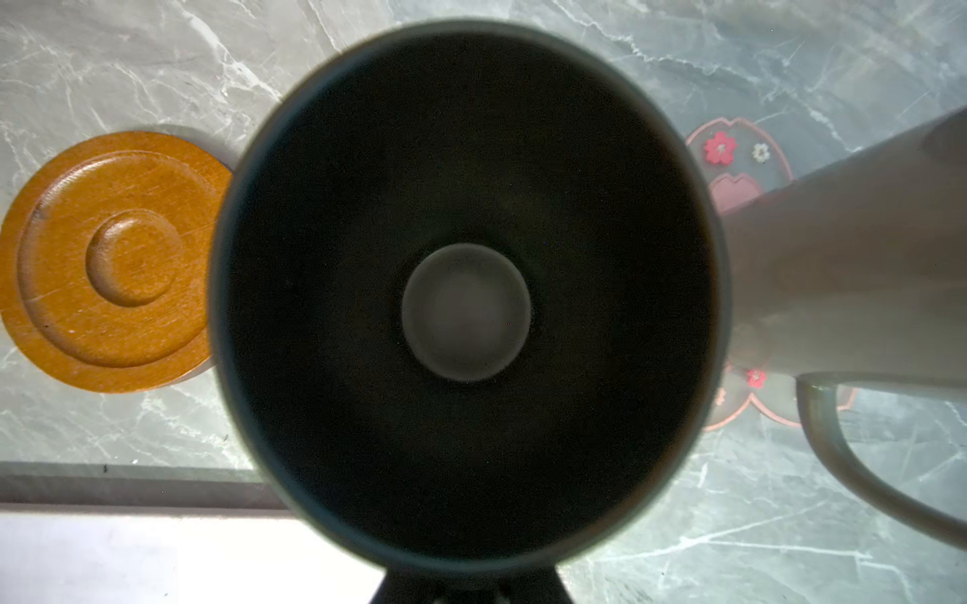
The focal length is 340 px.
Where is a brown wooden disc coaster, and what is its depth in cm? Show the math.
Position in the image: (109, 223)
Edge pixels: (93, 390), (123, 132)
Span in the image = √((123 - 93)² + (390 - 132)²) = 260 px
Physical span ≈ 10.6 cm
Distance from the camera = focal length × physical span / span in the image = 340 × 10.6 / 260 = 13.9 cm
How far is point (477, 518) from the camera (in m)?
0.07
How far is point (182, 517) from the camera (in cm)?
14.7
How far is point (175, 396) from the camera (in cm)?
15.5
